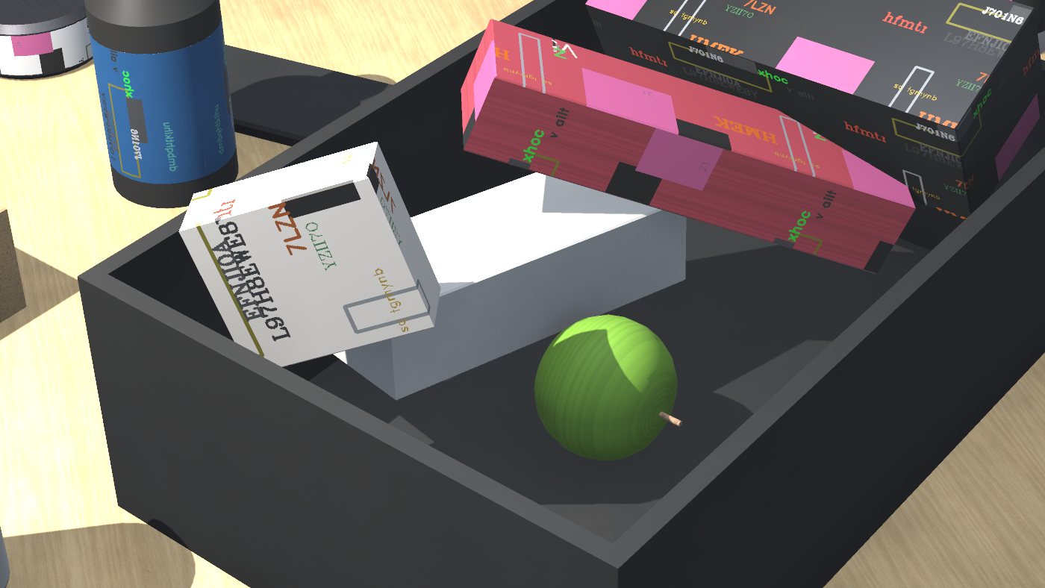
What depth would a depth sensor at the camera report for the box at (676, 148)?
=> 82.8 cm
Please report the distance between the lens and the surface at (598, 44).
=> 98.6 cm
Estimate how far from the lens the surface at (475, 530) is.
=> 67.3 cm
